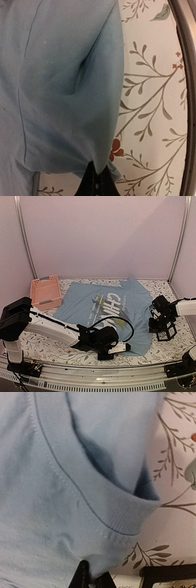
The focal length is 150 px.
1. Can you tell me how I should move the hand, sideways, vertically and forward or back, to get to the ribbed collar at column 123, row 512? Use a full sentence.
For the tool tip to get to the ribbed collar at column 123, row 512, move it 1.7 centimetres to the right, 4.3 centimetres up and 0.3 centimetres forward.
